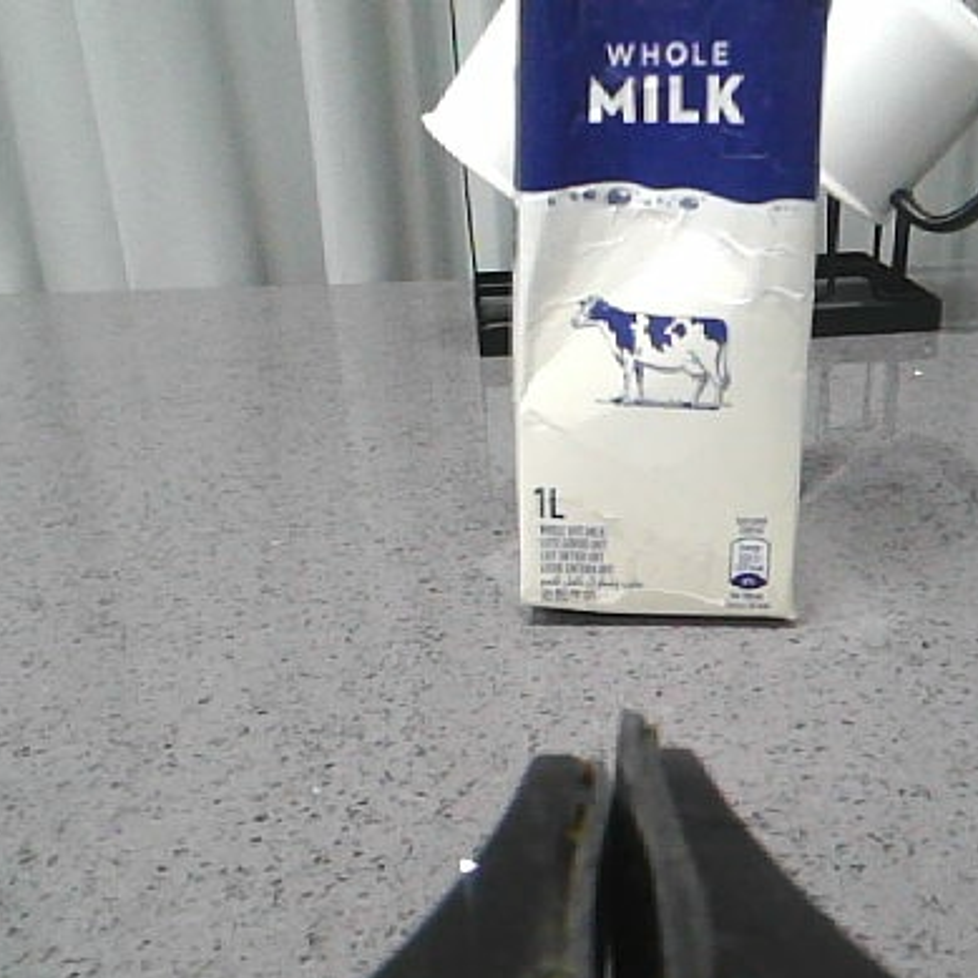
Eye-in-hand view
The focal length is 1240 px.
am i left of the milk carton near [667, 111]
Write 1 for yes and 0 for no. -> 1
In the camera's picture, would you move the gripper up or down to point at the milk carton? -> Up.
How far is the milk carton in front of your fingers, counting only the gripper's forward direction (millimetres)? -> About 200 mm.
